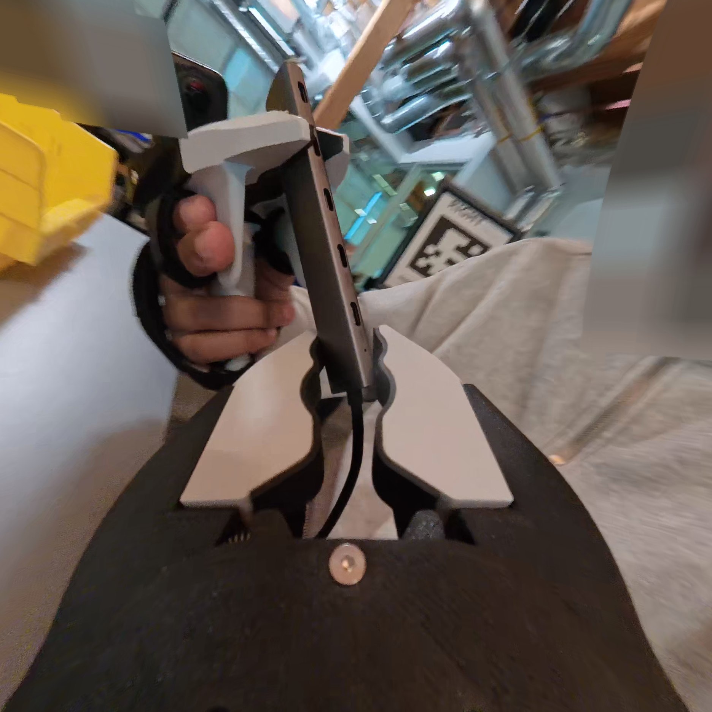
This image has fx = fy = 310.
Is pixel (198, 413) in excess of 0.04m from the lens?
yes
